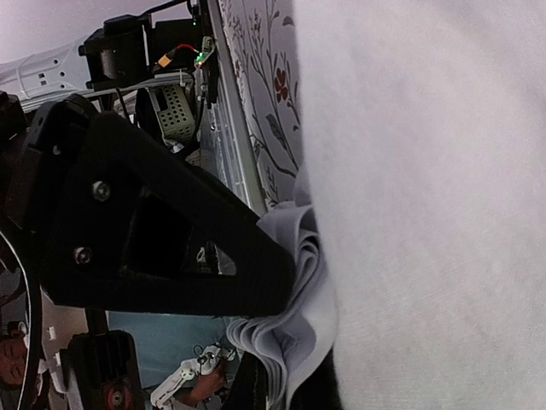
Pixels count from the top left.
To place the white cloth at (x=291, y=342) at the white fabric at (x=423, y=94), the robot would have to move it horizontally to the right in the image.
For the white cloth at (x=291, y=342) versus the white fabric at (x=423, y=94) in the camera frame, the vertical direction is down.
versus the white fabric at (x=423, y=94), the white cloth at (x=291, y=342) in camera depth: farther
